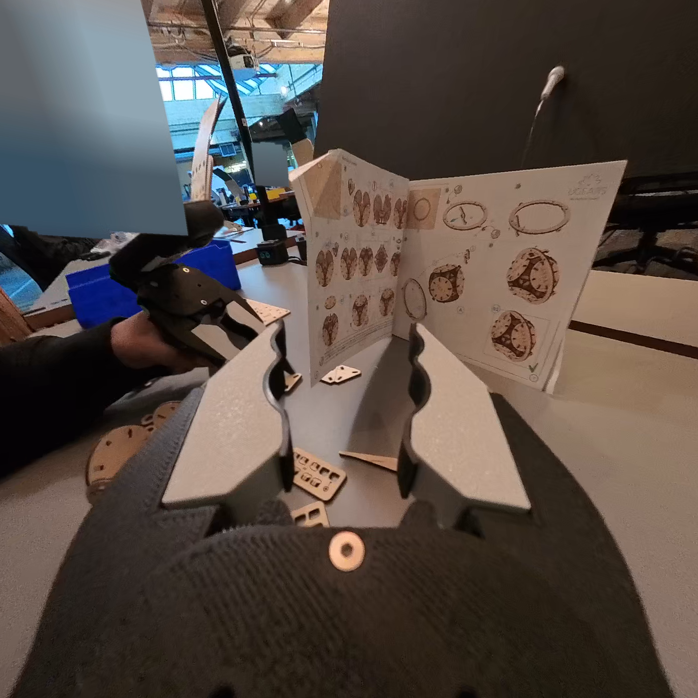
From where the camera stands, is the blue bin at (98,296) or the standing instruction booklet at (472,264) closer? the standing instruction booklet
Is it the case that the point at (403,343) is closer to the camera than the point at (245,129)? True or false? true
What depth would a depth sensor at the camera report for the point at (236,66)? 194.0 inches
